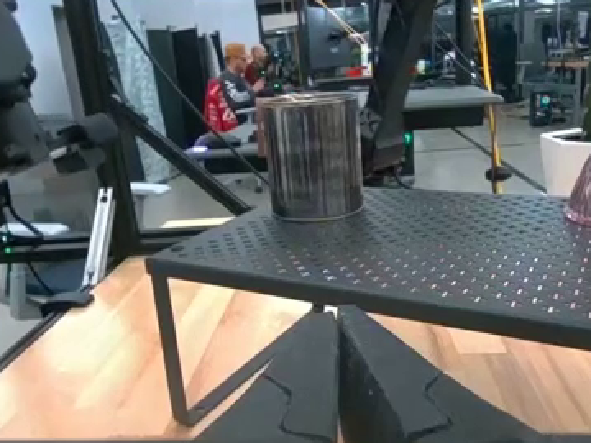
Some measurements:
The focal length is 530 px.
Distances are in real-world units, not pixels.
The spot at pixel (107, 269) to the spot at pixel (197, 253), how far?
46.2 cm or so.
Figure out whether the spot at pixel (522, 297) or the spot at pixel (381, 381) is nearer the camera.
The spot at pixel (381, 381).
Report the depth value at the spot at pixel (197, 253).
It's roughly 36.0 cm from the lens.
